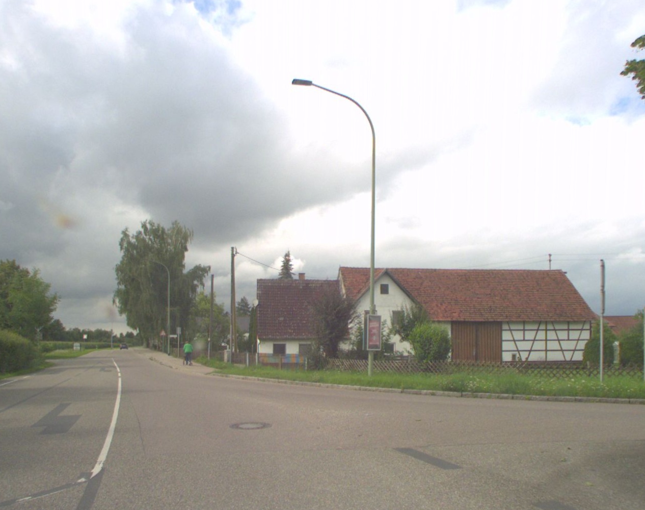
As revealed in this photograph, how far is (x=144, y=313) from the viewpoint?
6599 cm

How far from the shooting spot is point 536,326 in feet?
138

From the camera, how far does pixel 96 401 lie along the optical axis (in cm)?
1264

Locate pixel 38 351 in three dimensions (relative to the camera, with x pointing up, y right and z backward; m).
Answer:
(-6.83, -20.87, -33.85)

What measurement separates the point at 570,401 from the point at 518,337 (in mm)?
30816

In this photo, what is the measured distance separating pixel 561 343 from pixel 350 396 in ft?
114

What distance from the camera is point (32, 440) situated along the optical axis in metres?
7.23

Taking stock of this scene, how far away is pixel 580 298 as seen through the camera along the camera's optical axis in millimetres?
44453

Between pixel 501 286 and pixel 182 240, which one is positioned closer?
pixel 501 286

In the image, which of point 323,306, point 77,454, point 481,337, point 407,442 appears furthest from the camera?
point 481,337

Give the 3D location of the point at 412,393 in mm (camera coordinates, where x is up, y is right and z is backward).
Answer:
(-3976, 2571, -14195)

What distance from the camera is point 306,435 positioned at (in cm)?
764

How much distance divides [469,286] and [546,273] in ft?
26.9

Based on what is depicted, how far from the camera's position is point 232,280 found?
34.5 meters

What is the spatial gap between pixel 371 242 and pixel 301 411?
8.95m

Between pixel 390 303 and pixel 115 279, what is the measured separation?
1777 inches

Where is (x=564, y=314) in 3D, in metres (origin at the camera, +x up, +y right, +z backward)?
(-5.10, 19.74, -42.43)

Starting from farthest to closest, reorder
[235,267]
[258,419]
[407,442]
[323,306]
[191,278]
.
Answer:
[191,278] > [235,267] > [323,306] > [258,419] > [407,442]

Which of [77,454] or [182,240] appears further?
[182,240]

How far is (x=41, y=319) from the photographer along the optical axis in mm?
31547

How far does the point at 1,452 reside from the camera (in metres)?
6.45

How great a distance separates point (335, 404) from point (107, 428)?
5.22m

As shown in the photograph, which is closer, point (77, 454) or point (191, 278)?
point (77, 454)
